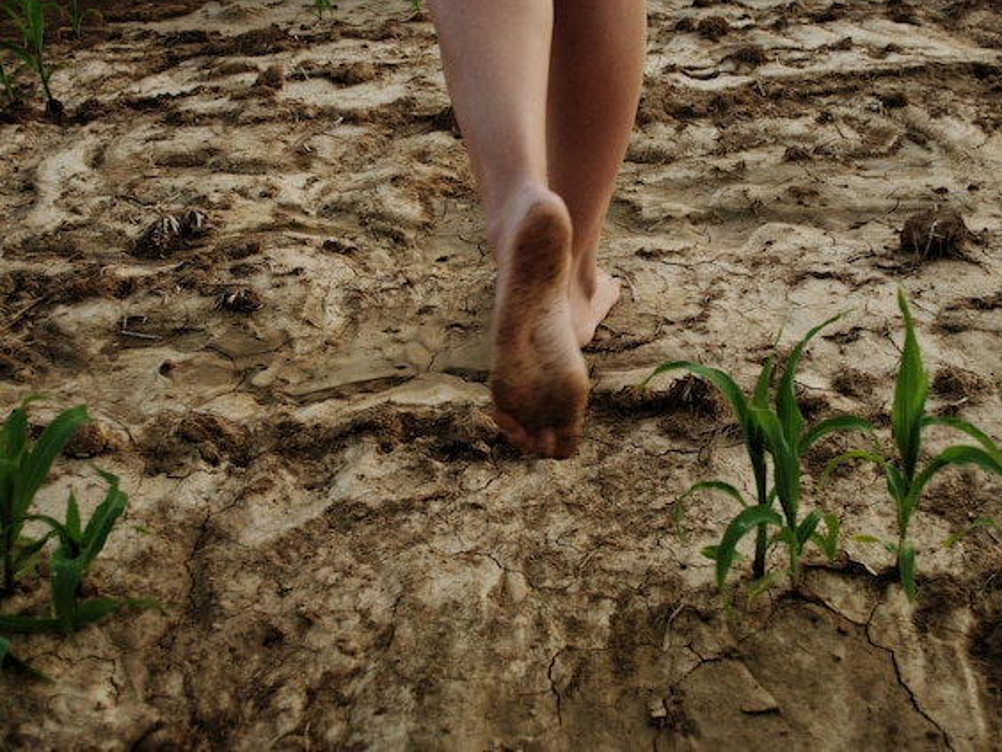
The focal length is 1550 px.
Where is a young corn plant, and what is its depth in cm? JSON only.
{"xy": [908, 452], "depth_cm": 108.2}
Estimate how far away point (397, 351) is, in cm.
142.0
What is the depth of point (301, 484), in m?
1.24
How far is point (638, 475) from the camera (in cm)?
123.0
